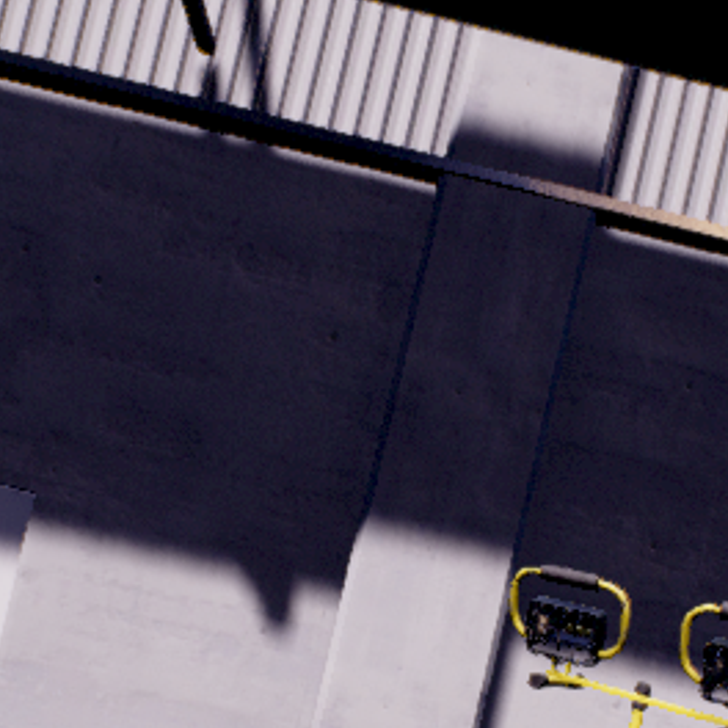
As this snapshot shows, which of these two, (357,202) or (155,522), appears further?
(357,202)

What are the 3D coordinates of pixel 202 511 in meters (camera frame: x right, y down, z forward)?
(-1.00, 0.95, 5.49)

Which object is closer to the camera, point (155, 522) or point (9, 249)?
point (155, 522)

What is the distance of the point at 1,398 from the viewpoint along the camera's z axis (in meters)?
5.64

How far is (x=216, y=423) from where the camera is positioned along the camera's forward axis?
221 inches

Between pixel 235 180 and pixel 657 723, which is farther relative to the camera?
pixel 235 180

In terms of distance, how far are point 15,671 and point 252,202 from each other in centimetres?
329

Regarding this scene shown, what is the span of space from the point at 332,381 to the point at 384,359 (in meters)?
0.36

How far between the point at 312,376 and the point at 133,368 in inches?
44.2

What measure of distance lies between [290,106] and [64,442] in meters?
2.57

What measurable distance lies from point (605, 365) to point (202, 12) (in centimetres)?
320

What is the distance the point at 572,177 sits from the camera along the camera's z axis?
18.8ft

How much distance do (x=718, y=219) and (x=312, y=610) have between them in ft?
11.9

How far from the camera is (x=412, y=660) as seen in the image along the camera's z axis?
5.08 m

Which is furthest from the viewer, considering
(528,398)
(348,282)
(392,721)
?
(348,282)

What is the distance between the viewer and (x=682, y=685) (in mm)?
5249

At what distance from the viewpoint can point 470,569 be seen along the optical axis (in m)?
5.20

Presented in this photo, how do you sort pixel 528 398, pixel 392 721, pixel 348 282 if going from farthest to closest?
pixel 348 282 → pixel 528 398 → pixel 392 721

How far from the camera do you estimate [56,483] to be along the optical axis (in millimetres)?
5525

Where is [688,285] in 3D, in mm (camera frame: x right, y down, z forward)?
(2094, -459, 5802)

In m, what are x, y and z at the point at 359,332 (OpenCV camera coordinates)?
(-0.02, -0.15, 5.73)

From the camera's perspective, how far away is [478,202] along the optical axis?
5.69 meters

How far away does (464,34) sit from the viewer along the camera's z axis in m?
6.15
